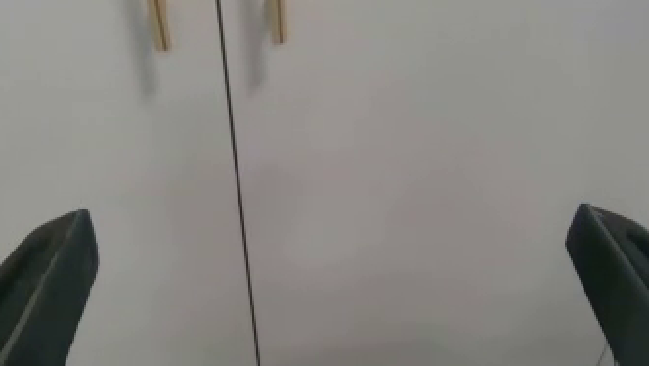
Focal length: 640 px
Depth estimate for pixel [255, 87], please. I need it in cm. around 50.1 cm
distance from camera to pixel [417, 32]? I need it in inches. around 19.6 in
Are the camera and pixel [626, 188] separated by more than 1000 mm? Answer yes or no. no
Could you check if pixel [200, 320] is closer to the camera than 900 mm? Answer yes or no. yes
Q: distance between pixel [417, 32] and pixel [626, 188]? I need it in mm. around 270 mm
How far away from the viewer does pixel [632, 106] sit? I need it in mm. around 566 mm
